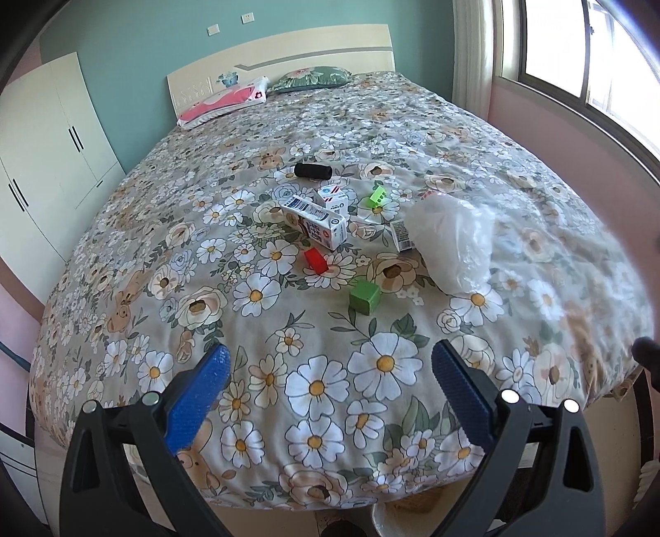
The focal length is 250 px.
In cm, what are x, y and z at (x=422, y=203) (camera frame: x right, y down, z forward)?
(11.8, -9.5, 31.3)

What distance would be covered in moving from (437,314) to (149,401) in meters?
0.31

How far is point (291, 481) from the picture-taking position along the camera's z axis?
0.699 ft

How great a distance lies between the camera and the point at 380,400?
246 millimetres

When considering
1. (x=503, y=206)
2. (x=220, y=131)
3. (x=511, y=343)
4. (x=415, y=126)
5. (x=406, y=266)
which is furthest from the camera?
(x=220, y=131)

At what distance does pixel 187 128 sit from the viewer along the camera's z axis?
4.161 feet

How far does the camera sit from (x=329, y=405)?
253mm

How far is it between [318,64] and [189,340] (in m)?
1.96

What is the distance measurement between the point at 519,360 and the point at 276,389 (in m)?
0.30

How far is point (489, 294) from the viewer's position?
0.999 ft

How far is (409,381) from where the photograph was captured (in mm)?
252

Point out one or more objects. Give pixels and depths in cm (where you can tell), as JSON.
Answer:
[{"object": "crumpled clear plastic bag", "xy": [452, 242]}, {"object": "window", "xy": [598, 58]}, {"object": "white carton", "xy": [314, 223], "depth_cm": 39.6}, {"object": "red block", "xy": [317, 261], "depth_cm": 37.9}, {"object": "smaller white box", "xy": [331, 199], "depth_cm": 42.4}, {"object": "small wrapper", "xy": [402, 234]}]

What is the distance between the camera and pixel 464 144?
1.996 feet

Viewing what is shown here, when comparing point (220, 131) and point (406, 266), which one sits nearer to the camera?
point (406, 266)

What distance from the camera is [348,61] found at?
138.4 centimetres

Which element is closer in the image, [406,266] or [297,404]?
[297,404]

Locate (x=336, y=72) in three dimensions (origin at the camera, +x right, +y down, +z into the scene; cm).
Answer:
(2.3, -130.5, 125.5)

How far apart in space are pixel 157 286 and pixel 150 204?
0.46 metres
